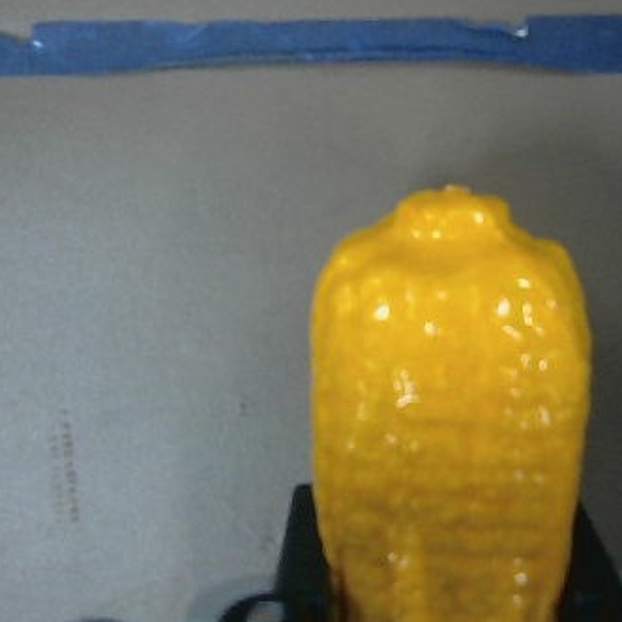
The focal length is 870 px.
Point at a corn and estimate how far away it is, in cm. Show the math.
Position in the image: (448, 334)
Opposite edges: (313, 429), (583, 429)
Size in the image = 583 - 313 = 270 px
Real size: about 3.9 cm
Distance = focal length * real size / size in the image = 870 * 3.9 / 270 = 12.6 cm
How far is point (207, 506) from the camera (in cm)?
16.8
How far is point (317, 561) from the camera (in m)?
0.130
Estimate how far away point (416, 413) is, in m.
0.119
